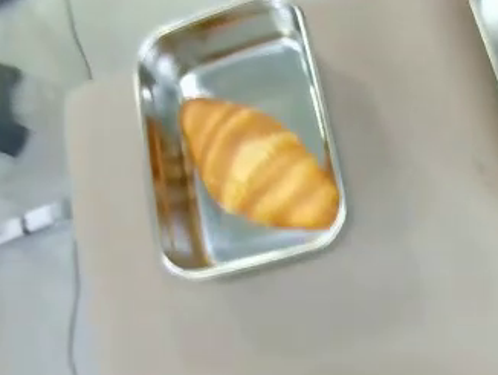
The bread is the goal: which vertical direction on screen gets the container near (274, 61) there?

down

Can you confirm whether the bread is wider than 1 inch?

yes

